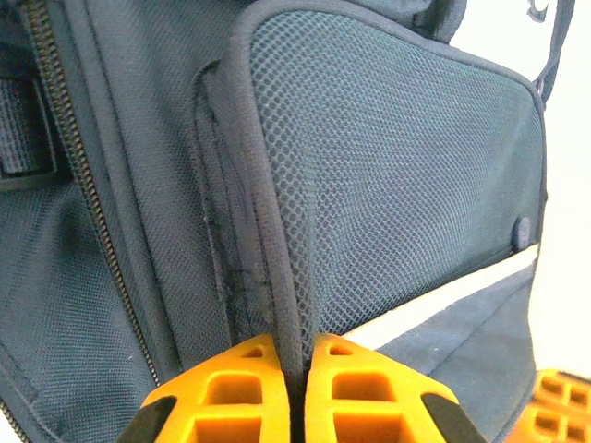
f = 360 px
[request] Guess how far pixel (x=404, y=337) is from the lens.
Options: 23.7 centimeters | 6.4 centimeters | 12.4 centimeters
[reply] 12.4 centimeters
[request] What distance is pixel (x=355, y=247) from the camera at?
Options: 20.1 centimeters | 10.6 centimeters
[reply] 10.6 centimeters
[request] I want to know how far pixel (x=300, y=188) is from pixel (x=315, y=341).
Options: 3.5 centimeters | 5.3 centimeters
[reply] 3.5 centimeters
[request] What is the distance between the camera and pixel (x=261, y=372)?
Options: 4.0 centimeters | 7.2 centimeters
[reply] 7.2 centimeters
